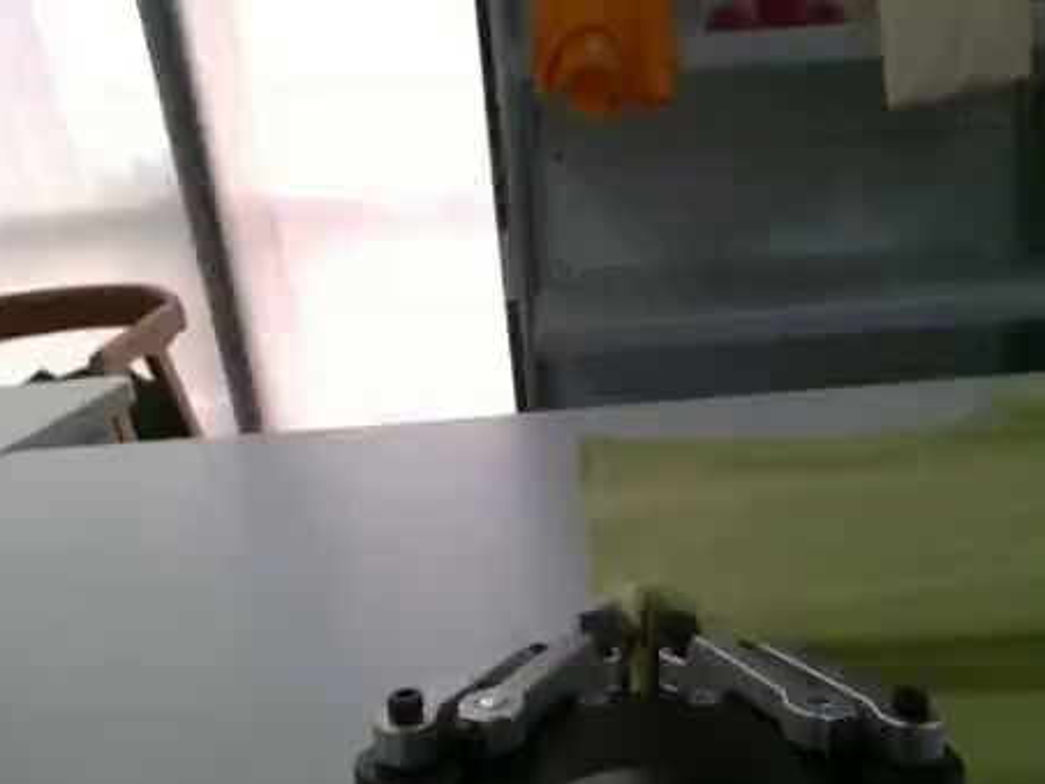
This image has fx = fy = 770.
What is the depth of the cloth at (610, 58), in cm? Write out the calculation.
True size ≈ 18.2 cm
Endpoints: (532, 58), (676, 58)
Size in pixels = 676 − 532 = 144 px
Depth = focal length × true size / size in pixels = 770 × 18.2 / 144 = 97.3 cm
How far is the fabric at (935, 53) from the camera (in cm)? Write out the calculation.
True size ≈ 19.6 cm
Endpoints: (884, 53), (1032, 53)
Size in pixels = 1032 − 884 = 148 px
Depth = focal length × true size / size in pixels = 770 × 19.6 / 148 = 102.0 cm
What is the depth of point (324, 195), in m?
1.600
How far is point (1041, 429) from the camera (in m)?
0.464
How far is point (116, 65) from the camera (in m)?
1.540
